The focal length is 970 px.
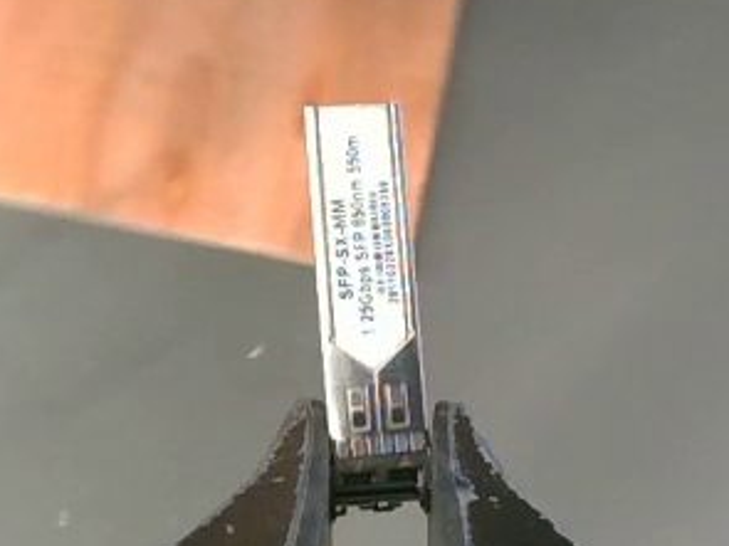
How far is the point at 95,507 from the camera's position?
1.358ft

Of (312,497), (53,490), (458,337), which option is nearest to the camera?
(312,497)

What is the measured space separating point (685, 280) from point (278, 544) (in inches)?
15.74

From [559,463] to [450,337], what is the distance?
2.97 inches

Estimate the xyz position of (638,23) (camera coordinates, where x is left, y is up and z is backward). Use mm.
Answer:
(-138, 125, -479)

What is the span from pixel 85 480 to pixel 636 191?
0.28 m

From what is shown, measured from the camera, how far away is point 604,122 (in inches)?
18.41

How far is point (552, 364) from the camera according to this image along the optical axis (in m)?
0.44

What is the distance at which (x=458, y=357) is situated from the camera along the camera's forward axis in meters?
0.44

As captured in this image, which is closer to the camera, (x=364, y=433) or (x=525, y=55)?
(x=364, y=433)

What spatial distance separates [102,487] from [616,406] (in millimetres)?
231

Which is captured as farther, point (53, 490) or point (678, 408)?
point (678, 408)

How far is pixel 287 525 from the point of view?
0.10 m

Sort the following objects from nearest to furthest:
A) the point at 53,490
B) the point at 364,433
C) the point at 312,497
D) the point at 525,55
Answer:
the point at 312,497 < the point at 364,433 < the point at 53,490 < the point at 525,55

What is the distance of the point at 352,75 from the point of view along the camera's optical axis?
45.0 cm

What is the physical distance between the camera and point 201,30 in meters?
0.45

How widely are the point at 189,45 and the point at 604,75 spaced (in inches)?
7.84

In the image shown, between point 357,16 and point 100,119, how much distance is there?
126mm

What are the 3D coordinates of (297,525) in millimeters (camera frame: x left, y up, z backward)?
(7, -25, -97)

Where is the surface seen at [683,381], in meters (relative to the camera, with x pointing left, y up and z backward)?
(-0.150, -0.051, -0.447)

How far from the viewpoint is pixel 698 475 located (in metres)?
0.44

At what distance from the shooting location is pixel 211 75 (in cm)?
44.3

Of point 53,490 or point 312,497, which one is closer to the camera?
point 312,497
